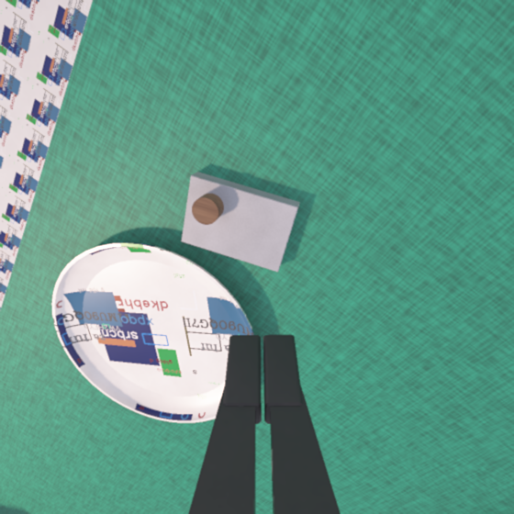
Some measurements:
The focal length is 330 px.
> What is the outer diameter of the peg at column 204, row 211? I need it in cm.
1.9 cm
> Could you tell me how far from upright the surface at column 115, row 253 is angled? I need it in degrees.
62°
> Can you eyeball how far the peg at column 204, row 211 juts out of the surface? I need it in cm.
1.3 cm
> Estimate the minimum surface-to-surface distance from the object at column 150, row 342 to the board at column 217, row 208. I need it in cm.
1.0 cm
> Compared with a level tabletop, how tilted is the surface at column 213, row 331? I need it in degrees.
0°
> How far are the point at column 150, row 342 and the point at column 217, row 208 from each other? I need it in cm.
16.2 cm
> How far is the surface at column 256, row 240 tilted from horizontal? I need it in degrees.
0°
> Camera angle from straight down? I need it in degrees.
28°
